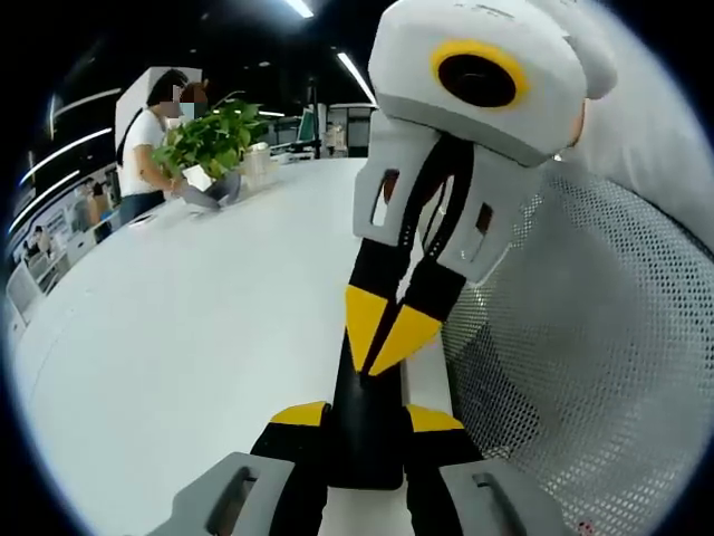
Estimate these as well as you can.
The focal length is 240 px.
Check if the big white table seen at <201, 324> is closer to camera than the slim black remote seen at <366, 452>. Answer yes or no.
=> no
How far does the slim black remote seen at <366, 452> sit from the potted plant seen at <212, 140>? Report lengths in inches. Leave out the unit.
=> 27.5
Where along the depth axis is the point at <210, 318>, counting from the camera? Report lengths in inches. Leave out the unit.
=> 7.3
Ranking the potted plant seen at <212, 140> and the point at <290, 295> by distance from the camera, which comes out farther?
=> potted plant seen at <212, 140>
Any idea how far the point at <247, 248> is from the point at <480, 184>? Report lengths in inches. Leave out the unit.
=> 12.1
Give me the depth of the point at <401, 141>. Report lengths in inches. Leave out the unit.
=> 3.7
The point at <247, 248> and the point at <401, 144>: which of them is farther from the lens?
=> point at <247, 248>
depth of the point at <480, 184>
Report lengths in inches. Leave out the unit.
=> 3.6
